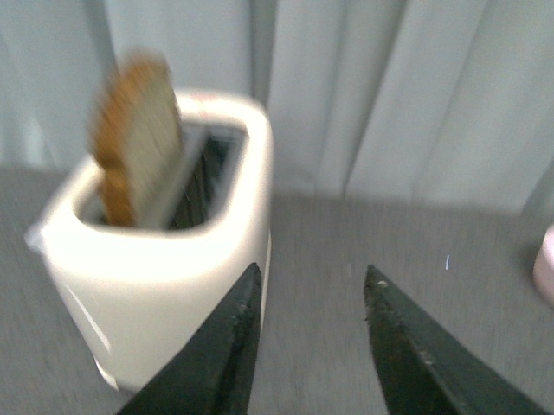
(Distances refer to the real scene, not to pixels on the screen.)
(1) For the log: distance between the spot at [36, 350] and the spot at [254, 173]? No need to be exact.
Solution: 27 centimetres.
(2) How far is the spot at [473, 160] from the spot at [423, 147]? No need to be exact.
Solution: 8 centimetres.
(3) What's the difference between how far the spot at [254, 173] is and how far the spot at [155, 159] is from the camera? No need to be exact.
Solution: 4 centimetres.
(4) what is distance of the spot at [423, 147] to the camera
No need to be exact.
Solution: 44 centimetres.
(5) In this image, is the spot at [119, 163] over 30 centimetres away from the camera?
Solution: No.
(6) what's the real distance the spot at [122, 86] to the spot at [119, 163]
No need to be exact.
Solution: 4 centimetres.
